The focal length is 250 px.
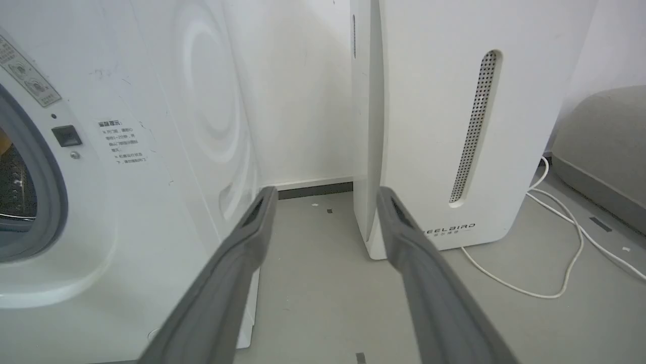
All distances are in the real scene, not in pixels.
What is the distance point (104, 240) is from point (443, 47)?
1.846 feet

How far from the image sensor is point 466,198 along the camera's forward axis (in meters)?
0.551

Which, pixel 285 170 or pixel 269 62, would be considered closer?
pixel 269 62

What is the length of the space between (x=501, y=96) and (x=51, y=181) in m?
0.668

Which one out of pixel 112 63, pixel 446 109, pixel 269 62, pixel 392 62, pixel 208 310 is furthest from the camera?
pixel 269 62

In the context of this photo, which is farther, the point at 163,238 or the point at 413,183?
the point at 413,183

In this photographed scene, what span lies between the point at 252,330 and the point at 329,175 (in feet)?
1.763

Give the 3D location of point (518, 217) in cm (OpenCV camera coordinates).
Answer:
(61.0, 11.9, 75.7)

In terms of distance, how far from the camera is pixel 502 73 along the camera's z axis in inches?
16.00

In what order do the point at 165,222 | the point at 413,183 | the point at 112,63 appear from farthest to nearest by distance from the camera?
the point at 413,183
the point at 165,222
the point at 112,63

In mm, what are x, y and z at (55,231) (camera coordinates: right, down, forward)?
(-356, 71, 315)

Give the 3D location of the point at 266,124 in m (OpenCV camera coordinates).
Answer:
(-0.176, -0.175, 0.792)

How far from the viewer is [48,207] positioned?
0.293m

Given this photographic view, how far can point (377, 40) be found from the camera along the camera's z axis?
401mm

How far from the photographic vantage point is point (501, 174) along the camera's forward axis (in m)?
0.524

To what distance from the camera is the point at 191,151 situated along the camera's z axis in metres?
0.333

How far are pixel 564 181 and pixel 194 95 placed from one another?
1.179 m

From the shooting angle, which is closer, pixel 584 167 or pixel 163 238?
pixel 163 238

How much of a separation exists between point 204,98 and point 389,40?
307 millimetres

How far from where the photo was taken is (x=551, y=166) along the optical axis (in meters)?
0.966

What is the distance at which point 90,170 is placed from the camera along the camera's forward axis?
0.276 meters

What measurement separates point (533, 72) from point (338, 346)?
627 mm

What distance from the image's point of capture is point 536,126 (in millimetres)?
471
